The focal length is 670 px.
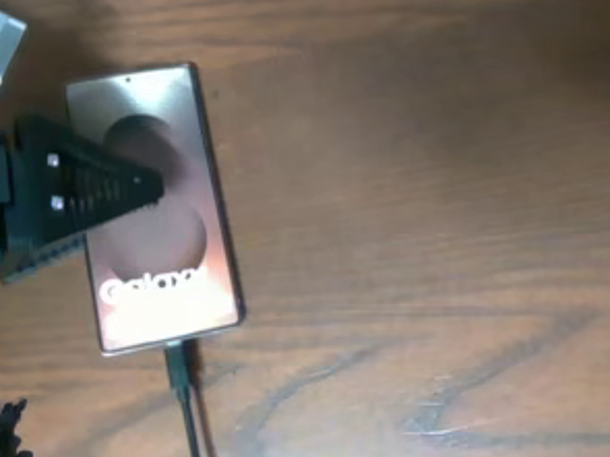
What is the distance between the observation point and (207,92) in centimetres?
41.3

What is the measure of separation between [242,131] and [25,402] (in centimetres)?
20.0

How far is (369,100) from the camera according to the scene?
0.393 meters

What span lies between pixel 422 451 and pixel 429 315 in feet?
0.231

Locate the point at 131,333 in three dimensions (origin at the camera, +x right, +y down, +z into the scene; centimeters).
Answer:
(-9.7, 5.9, 38.3)

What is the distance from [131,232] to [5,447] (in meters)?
0.303

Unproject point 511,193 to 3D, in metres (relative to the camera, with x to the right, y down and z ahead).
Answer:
(0.115, -0.020, 0.367)

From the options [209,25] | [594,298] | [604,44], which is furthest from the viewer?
[209,25]

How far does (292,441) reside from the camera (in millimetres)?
363

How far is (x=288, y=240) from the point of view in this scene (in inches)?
15.15

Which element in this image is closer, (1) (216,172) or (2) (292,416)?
(2) (292,416)

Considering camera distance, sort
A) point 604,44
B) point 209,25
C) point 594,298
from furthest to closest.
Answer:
1. point 209,25
2. point 604,44
3. point 594,298

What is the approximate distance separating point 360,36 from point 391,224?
11.8 cm

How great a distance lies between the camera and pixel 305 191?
389 mm

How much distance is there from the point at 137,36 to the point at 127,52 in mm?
13

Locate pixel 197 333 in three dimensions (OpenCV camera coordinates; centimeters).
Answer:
(-5.9, 5.8, 37.8)

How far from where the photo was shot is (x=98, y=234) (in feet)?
1.295

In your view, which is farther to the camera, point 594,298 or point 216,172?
point 216,172

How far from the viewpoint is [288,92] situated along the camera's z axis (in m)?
0.403

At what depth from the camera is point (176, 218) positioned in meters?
0.393

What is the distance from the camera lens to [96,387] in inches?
15.26

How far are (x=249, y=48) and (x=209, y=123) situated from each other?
0.053 meters

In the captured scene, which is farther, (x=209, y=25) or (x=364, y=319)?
(x=209, y=25)
